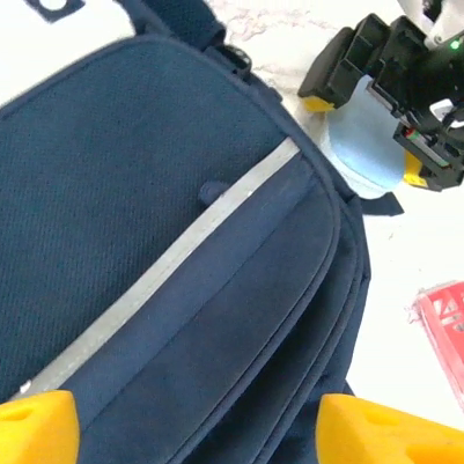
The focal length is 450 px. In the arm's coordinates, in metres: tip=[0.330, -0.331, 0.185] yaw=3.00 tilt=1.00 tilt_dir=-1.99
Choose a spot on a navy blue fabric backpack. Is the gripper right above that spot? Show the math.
Navy blue fabric backpack: pixel (134, 240)
Going straight down, the gripper lands at: (111, 441)
Gap right in the picture: about 0.004 m
Gap up in the picture: about 0.081 m
Picture right, in the arm's axes = (cos(yaw), sin(yaw)) = (cos(3.00), sin(3.00)) = (-0.990, 0.141)
Picture up, in the arm's axes = (-sin(yaw), cos(yaw)) = (-0.141, -0.990)
Move = gap right * picture right + gap up * picture up = 0.004 * (-0.990, 0.141) + 0.081 * (-0.141, -0.990) = (-0.015, -0.080) m
Target = tip + move = (0.330, -0.331) + (-0.015, -0.080) = (0.315, -0.411) m
Distance to move = sqrt((-0.015)^2 + (-0.080)^2) = 0.081 m
Lined up (within 0.02 m)? 0.081 >= 0.02, so no
